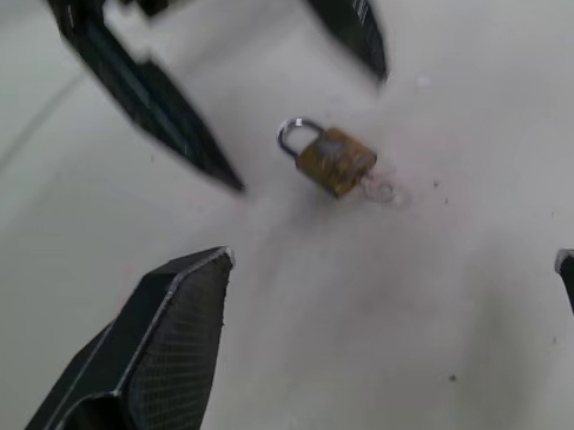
<question>depth from camera for pixel column 47, row 190</question>
<answer>Somewhere near 20.4 centimetres.</answer>
<question>Which has the lower depth value, pixel column 354, row 280 or pixel column 296, row 147?</question>
<answer>Should be pixel column 354, row 280.</answer>
<question>So how far away from us is pixel column 93, row 346 in this picture?</question>
<answer>That's 6.5 centimetres.</answer>
